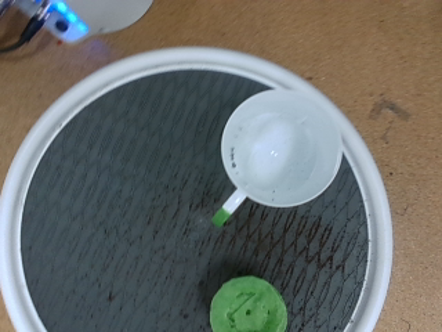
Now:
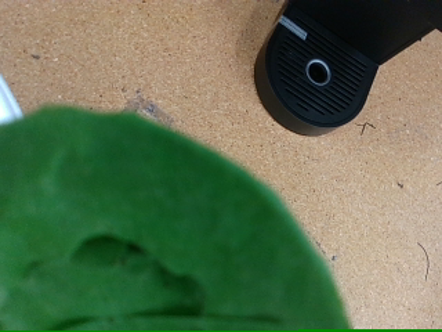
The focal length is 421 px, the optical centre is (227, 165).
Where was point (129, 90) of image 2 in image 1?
[375, 94]
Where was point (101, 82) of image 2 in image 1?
[354, 91]
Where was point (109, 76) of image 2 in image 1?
[360, 86]
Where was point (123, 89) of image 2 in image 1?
[370, 94]
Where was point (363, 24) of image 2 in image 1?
out of view
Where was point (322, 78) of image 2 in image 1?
out of view
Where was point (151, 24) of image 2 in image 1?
[389, 38]
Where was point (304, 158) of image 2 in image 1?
out of view
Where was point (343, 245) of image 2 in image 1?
out of view
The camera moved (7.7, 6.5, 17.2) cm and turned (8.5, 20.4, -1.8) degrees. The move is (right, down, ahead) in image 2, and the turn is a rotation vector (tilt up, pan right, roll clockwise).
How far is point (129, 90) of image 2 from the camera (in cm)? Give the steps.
Same point in image 1: (375, 94)
Lens distortion: small
Without the rotation = (375, 94) rotated by (-8.5, -20.4, 1.8) degrees = (219, 162)
Shift in x = 219 − 129 = 90 px
Pixels from centre = 219 − 227 = -8 px
Depth = (focal length × move right − pixels from centre × move ahead) / shift = (421 × 7.7 − (-8) × 17.2) / 90 = (3241.7 − (-137.6)) / 90 = 3379.3 / 90 = 37.5 cm
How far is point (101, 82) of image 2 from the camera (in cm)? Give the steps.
Same point in image 1: (354, 91)
Lens distortion: small
Without the rotation = (354, 91) rotated by (-8.5, -20.4, 1.8) degrees = (201, 158)
Shift in x = 201 − 101 = 100 px
Pixels from centre = 201 − 227 = -26 px
Depth = (focal length × move right − pixels from centre × move ahead) / shift = (421 × 7.7 − (-26) × 17.2) / 100 = (3241.7 − (-447.2)) / 100 = 3688.9 / 100 = 36.9 cm
